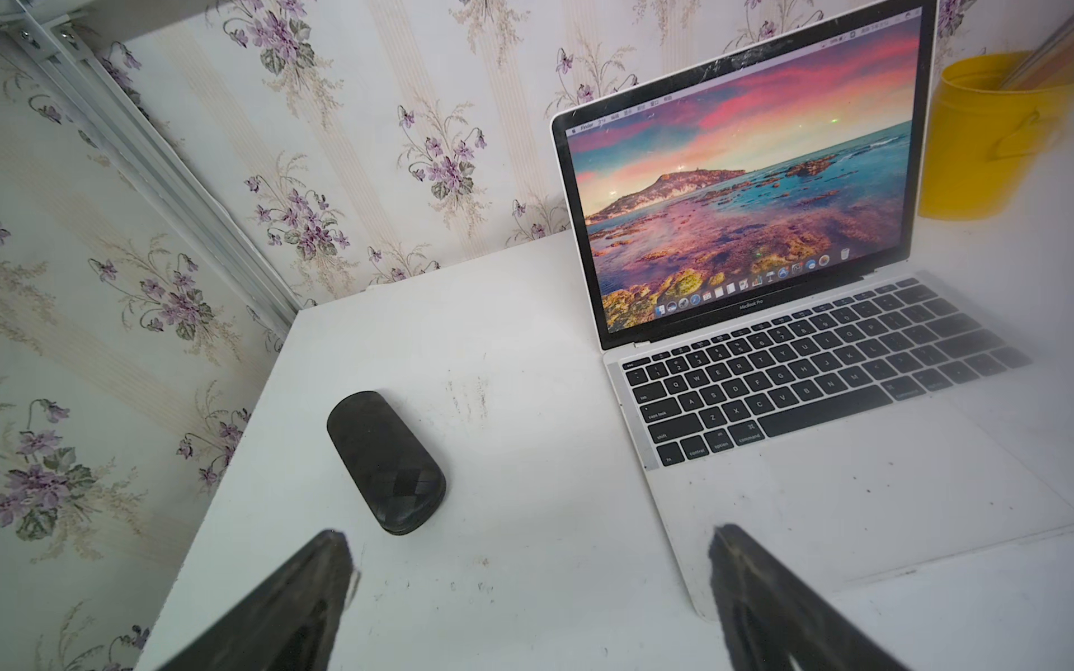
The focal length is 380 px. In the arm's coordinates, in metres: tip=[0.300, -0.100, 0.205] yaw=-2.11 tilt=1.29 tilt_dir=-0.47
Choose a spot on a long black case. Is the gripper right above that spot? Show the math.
Long black case: pixel (386, 462)
Spot straight below the gripper: (606, 665)
Offset right in the picture ≈ -0.164 m
Offset up in the picture ≈ 0.127 m
Picture right, in the arm's axes = (cos(yaw), sin(yaw)) = (cos(-2.11), sin(-2.11)) = (-0.513, -0.858)
Picture up, in the arm's axes = (-sin(yaw), cos(yaw)) = (0.858, -0.513)
Move = offset right × picture right + offset up × picture up = -0.164 × (-0.513, -0.858) + 0.127 × (0.858, -0.513) = (0.193, 0.076) m
Goal = tip + move = (0.300, -0.100) + (0.193, 0.076) = (0.493, -0.024) m
Length of the move = √(0.193² + 0.076²) = 0.207 m
Lined up (within 0.02 m)? 0.207 ≥ 0.02, so no
